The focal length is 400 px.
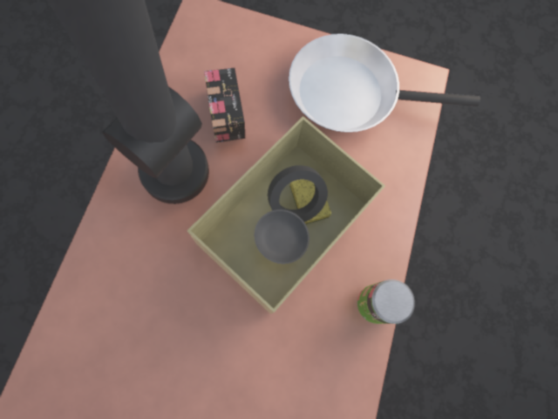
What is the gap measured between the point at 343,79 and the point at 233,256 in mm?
471

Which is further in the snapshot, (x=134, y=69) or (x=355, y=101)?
(x=355, y=101)

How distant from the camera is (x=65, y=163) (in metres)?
1.473

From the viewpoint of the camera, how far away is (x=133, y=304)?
761 millimetres

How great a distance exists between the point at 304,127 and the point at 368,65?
0.277 m

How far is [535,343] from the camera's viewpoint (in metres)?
1.404

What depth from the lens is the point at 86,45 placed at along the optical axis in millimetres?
378

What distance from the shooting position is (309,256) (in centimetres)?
80.4

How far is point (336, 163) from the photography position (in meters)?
0.797

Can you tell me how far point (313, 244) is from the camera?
31.93 inches

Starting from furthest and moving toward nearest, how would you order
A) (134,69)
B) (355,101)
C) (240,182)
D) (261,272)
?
1. (355,101)
2. (261,272)
3. (240,182)
4. (134,69)

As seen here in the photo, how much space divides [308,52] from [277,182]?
1.168 feet

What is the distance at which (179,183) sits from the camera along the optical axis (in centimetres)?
79.3

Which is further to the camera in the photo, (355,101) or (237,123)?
(355,101)

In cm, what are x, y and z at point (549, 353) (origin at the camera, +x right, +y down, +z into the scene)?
(93.9, 49.7, 139.8)

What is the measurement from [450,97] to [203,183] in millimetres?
548

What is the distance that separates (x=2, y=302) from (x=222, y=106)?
108.8cm

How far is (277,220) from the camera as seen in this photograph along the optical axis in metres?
0.754

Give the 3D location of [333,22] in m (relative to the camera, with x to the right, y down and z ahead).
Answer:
(0.232, -0.796, 1.716)

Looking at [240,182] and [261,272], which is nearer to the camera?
[240,182]

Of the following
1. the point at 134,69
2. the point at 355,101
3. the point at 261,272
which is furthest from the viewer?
the point at 355,101

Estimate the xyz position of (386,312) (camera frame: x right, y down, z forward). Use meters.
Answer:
(0.181, 0.174, 0.678)

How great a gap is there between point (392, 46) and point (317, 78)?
0.962 m
